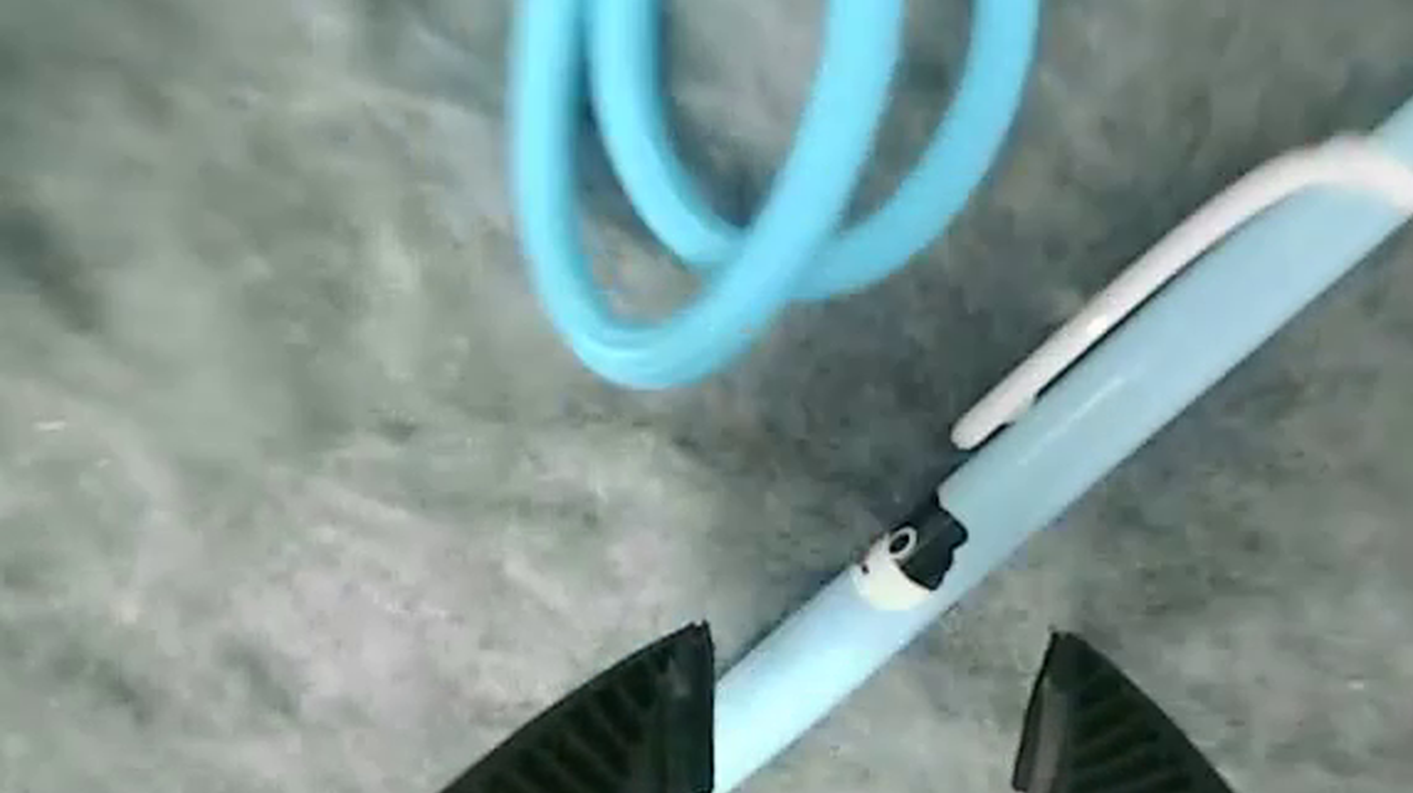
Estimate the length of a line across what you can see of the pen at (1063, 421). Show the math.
Real size ≈ 1.5 cm
Opposite edges: (1019, 369), (1107, 473)
Size in the image = √((1107 − 1019)² + (473 − 369)²) = 136 px
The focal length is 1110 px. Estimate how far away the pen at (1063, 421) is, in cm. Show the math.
Depth = focal length × real size / size in the image = 1110 × 1.5 / 136 = 12.2 cm
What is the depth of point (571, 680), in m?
0.14
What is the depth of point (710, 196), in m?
0.11
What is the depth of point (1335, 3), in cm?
10.5
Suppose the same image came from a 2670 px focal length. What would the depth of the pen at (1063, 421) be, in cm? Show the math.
Depth = focal length × real size / size in the image = 2670 × 1.5 / 136 = 29.4 cm
